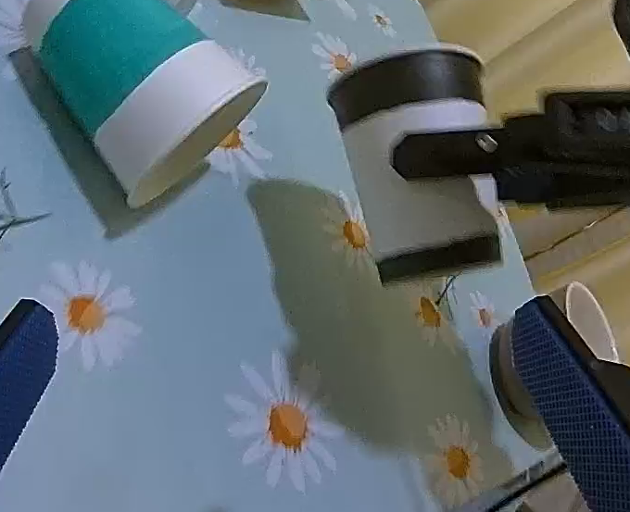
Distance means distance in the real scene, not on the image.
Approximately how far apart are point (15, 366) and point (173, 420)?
0.13 m

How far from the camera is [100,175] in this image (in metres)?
0.23

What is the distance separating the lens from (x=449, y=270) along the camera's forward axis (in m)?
0.22

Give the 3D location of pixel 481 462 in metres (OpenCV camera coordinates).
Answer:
(0.108, 0.138, 0.349)

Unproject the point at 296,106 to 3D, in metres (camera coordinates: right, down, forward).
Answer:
(-0.012, -0.095, 0.356)

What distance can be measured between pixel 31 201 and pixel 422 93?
0.16 m

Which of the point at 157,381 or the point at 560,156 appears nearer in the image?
the point at 560,156

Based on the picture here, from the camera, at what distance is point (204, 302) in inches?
9.76

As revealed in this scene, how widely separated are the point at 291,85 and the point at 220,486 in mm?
252

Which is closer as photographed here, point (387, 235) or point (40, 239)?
point (40, 239)

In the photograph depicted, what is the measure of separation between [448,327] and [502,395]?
74 millimetres

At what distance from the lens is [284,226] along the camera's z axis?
0.30 m

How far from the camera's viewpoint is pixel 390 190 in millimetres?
221

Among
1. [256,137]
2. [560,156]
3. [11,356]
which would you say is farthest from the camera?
[256,137]

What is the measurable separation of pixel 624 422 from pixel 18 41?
10.20 inches

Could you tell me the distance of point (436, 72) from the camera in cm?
21.6

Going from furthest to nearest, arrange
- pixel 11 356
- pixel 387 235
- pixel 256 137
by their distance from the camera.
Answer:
pixel 256 137 > pixel 387 235 > pixel 11 356

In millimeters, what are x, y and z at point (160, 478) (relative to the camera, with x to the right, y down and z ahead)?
(-56, 86, 200)

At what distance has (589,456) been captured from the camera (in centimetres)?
8.4

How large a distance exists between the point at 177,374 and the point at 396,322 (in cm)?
15.7

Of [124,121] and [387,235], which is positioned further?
[387,235]

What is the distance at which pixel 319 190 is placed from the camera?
1.110 feet

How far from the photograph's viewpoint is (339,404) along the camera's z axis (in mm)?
282
